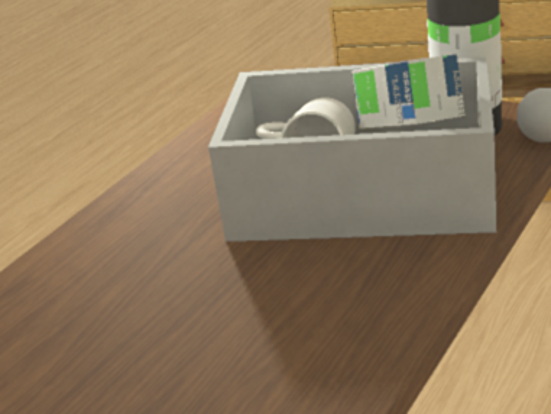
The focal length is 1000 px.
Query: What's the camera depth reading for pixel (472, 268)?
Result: Around 1023 mm.
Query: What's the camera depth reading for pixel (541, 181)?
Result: Around 1157 mm.
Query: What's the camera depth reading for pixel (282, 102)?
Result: Around 1240 mm.
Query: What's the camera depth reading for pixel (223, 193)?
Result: Around 1098 mm.
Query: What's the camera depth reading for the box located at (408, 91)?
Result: Around 1071 mm.
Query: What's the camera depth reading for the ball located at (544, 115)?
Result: Around 1192 mm.
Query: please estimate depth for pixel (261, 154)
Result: Around 1066 mm.
